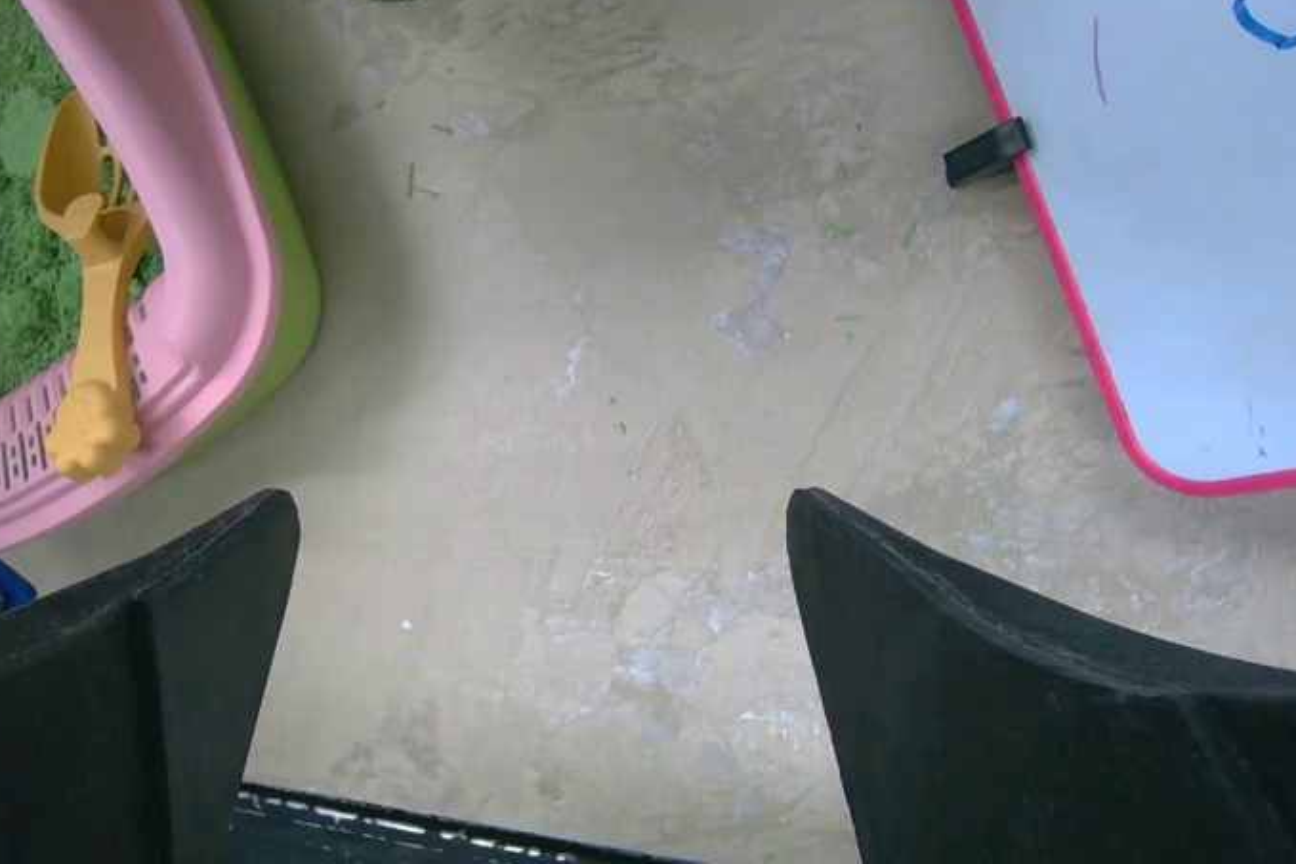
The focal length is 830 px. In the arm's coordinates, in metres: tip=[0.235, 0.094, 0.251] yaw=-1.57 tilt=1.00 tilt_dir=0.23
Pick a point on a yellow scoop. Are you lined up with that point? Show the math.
Yellow scoop: at (104, 226)
Spot straight below the gripper: (730, 486)
Error right in the picture ≈ -0.279 m
Error up in the picture ≈ 0.125 m
Picture right, in the arm's axes = (cos(yaw), sin(yaw)) = (cos(-1.57), sin(-1.57)) = (0.001, -1.000)
Picture up, in the arm's axes = (-sin(yaw), cos(yaw)) = (1.000, 0.001)
Move = error right × picture right + error up × picture up = -0.279 × (0.001, -1.000) + 0.125 × (1.000, 0.001) = (0.125, 0.279) m
Target = tip + move = (0.235, 0.094) + (0.125, 0.279) = (0.360, 0.373) m
Length of the move = √(0.125² + 0.279²) = 0.306 m
Lined up (within 0.02 m)? 0.306 ≥ 0.02, so no
